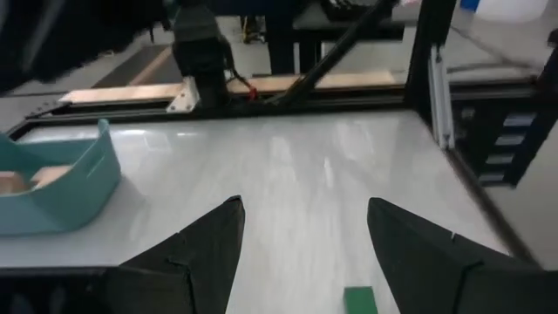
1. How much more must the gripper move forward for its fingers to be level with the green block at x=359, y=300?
91 millimeters
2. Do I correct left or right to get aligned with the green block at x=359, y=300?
right
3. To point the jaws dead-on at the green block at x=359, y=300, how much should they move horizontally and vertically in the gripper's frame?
57 millimeters to the right, 143 millimeters down
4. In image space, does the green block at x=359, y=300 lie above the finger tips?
no
